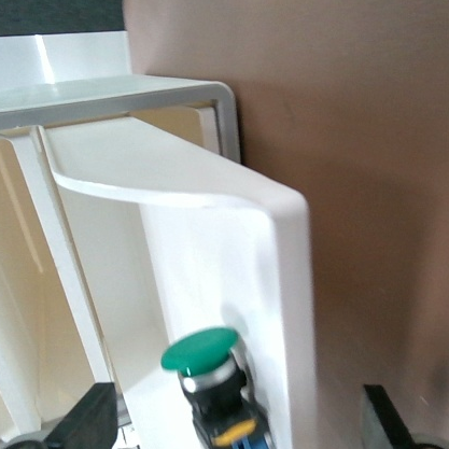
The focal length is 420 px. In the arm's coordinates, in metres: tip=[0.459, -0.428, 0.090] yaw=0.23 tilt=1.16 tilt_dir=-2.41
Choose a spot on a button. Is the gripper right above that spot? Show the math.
Button: at (219, 402)
Where the gripper would land: (275, 392)
Gap right in the image ≈ -0.026 m
Gap up in the image ≈ -0.026 m
Image right, in the arm's axes = (cos(yaw), sin(yaw)) = (cos(0.23), sin(0.23)) = (0.974, 0.228)
Image up, in the arm's axes = (-sin(yaw), cos(yaw)) = (-0.228, 0.974)
Move = gap right × image right + gap up × image up = -0.026 × (0.974, 0.228) + (-0.026) × (-0.228, 0.974) = (-0.019, -0.031) m
Target = tip + move = (0.459, -0.428) + (-0.019, -0.031) = (0.440, -0.459) m
Length of the move = √((-0.019)² + (-0.031)²) = 0.036 m
Lined up (within 0.02 m)? 0.036 ≥ 0.02, so no
